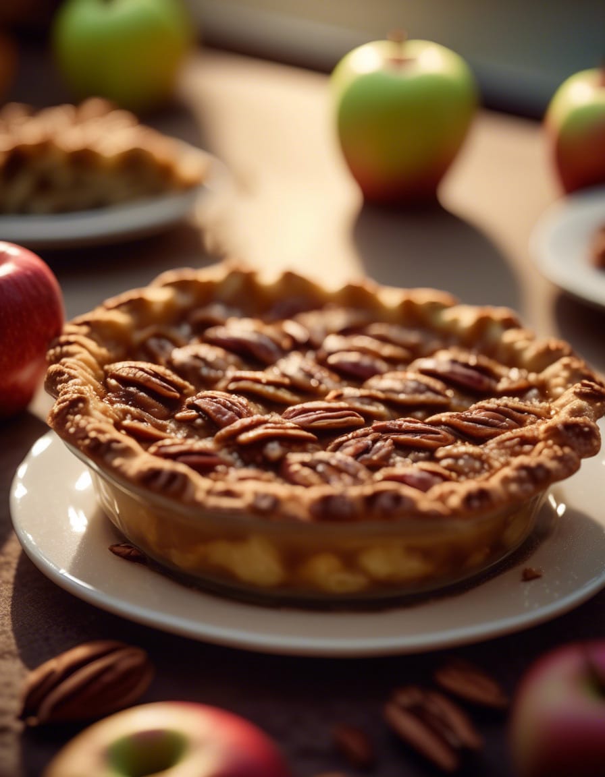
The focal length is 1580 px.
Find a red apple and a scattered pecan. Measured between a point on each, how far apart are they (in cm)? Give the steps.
Red apple: pixel (402, 117), depth ≈ 74.3 cm
Scattered pecan: pixel (86, 682), depth ≈ 43.3 cm
Gap across the image ≈ 23.5 cm
Depth gap = 74.3 - 43.3 = 31.0 cm
Straight-line distance = √(gap across the image² + depth gap²) = √(23.5² + 31.0²) = 38.9 cm
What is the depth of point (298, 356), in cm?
53.4
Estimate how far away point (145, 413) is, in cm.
50.1
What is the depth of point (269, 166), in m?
0.831
